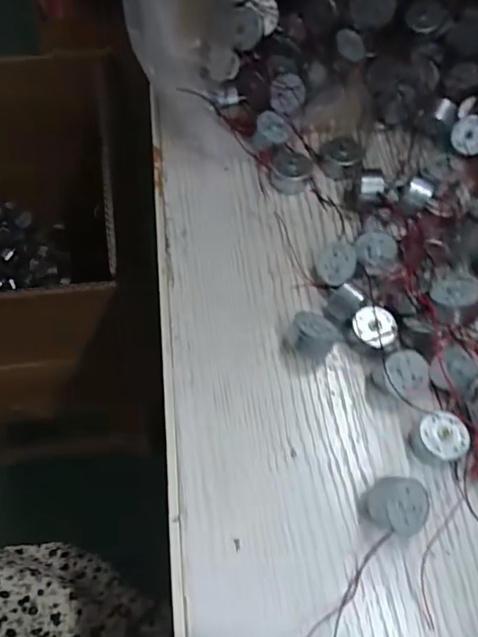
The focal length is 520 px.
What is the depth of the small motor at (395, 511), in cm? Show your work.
Edges: (360, 507), (430, 507)
Real size ≈ 3.2 cm
Size in the image = 430 - 360 = 70 px
Depth = focal length * real size / size in the image = 520 * 3.2 / 70 = 23.8 cm
